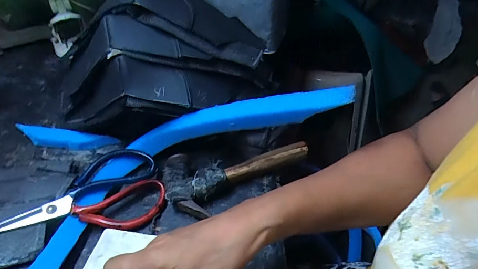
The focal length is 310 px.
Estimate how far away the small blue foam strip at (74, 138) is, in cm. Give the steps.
Endpoints: (19, 130), (120, 142)
True size: about 15.0 cm
Size in pixels = sqrt((120 - 19)^2 + (142 - 130)^2) = 102 px
Distance = focal length * true size / size in pixels = 310 * 15.0 / 102 = 45.6 cm
